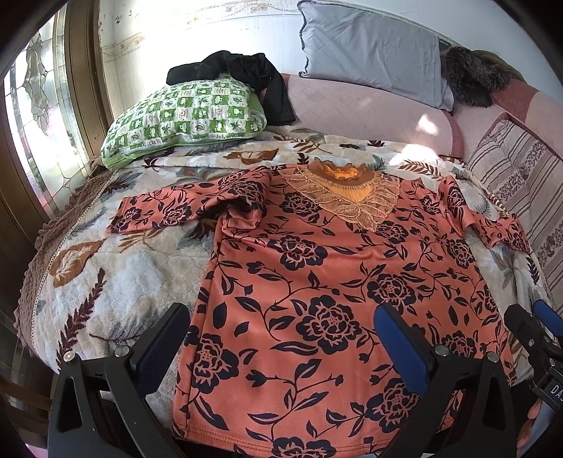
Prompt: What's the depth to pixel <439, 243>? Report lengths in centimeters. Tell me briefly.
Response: From the viewpoint of this photo, pixel <439, 243> is 32 cm away.

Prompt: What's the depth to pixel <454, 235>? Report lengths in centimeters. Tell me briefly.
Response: From the viewpoint of this photo, pixel <454, 235> is 34 cm away.

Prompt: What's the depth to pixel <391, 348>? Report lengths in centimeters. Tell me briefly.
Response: From the viewpoint of this photo, pixel <391, 348> is 8 cm away.

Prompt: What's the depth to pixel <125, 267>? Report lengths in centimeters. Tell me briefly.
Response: From the viewpoint of this photo, pixel <125, 267> is 27 cm away.

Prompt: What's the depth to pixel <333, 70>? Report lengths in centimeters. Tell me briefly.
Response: From the viewpoint of this photo, pixel <333, 70> is 57 cm away.

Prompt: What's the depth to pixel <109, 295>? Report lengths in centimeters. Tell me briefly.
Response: From the viewpoint of this photo, pixel <109, 295> is 24 cm away.

